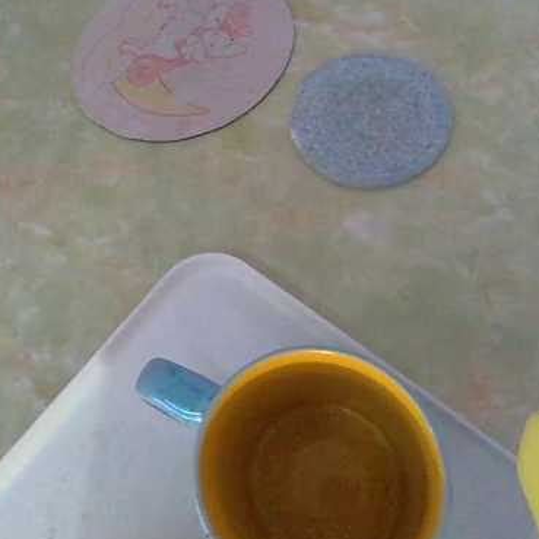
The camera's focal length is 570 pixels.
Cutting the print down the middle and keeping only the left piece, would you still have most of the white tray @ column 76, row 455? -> Yes
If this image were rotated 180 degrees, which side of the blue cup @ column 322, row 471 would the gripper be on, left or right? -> Right
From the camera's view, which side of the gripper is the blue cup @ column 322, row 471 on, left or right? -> Right
